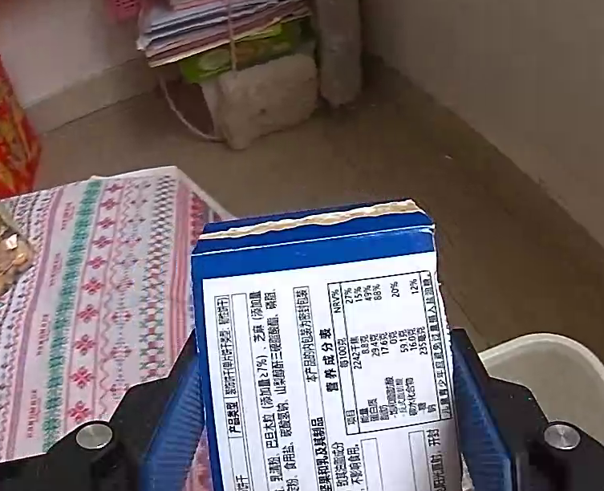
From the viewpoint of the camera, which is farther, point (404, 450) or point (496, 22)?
point (496, 22)

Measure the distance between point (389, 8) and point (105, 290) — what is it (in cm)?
74.3

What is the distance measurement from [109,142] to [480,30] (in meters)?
0.848

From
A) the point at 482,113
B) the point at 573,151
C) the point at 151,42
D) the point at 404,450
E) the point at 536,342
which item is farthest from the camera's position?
the point at 151,42

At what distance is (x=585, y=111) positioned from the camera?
49.2 centimetres

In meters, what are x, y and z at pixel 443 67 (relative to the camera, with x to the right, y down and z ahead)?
(0.233, -0.295, 0.762)

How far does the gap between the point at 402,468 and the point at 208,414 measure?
0.044 metres

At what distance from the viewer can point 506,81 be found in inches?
24.39

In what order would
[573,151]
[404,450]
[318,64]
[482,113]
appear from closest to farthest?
[404,450] → [573,151] → [482,113] → [318,64]

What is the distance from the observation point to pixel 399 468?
3.84 inches

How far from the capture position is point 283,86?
893 millimetres

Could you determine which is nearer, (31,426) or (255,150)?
(31,426)

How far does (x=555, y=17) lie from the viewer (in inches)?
18.71

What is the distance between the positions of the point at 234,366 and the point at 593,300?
2.049ft

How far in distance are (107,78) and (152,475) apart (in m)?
1.297

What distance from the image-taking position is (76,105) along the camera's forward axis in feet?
3.886

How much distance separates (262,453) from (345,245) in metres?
0.050

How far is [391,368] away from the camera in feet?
0.341

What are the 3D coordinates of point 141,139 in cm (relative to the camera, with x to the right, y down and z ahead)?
(-36.6, -23.7, 106.4)

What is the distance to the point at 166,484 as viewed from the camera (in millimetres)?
79

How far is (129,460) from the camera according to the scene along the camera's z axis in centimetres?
7.5

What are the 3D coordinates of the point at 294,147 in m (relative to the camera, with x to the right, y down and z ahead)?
(-0.015, -0.187, 0.933)

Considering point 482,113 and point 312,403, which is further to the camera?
point 482,113
